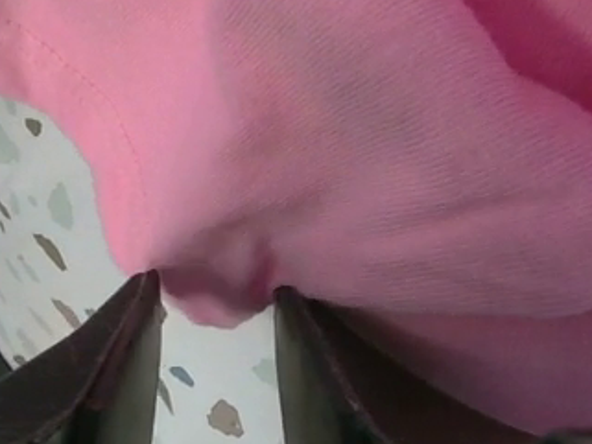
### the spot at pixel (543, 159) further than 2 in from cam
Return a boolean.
true

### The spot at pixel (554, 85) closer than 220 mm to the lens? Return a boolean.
true

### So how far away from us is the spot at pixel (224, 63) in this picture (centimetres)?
10.3 cm

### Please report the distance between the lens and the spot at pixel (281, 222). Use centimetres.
12.0 cm

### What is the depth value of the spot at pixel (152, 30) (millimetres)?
120 mm

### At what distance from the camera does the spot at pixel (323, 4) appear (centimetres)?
8.8 cm

